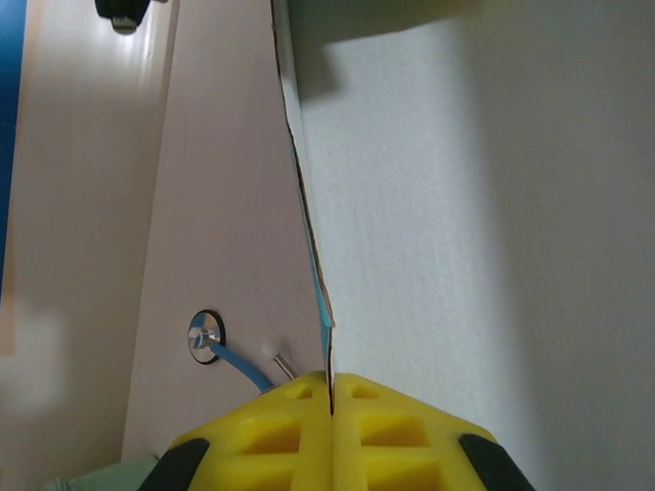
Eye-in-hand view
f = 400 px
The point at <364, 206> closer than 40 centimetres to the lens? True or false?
True

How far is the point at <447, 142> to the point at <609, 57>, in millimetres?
The distance is about 64 millimetres.

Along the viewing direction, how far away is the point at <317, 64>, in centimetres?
20.7 centimetres from the camera.

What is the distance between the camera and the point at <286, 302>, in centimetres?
That's 27.6 centimetres.

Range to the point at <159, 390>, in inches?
Depth: 16.8 inches.

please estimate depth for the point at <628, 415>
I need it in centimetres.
About 13.6 centimetres from the camera.

